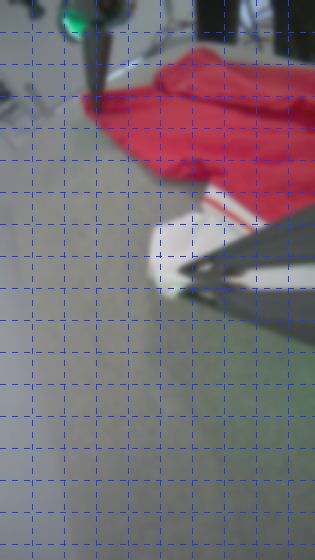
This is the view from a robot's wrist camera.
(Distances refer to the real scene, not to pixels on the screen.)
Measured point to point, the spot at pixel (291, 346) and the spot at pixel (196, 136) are 22.7 cm apart.
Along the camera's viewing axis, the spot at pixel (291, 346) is 14.7 cm out.
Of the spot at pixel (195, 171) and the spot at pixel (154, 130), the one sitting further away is the spot at pixel (154, 130).
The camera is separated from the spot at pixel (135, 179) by 26.5 cm.
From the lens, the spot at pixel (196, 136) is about 23.5 cm away.
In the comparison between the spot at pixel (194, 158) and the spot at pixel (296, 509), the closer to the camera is the spot at pixel (296, 509).
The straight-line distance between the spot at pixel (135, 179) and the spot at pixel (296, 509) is 31.6 cm.
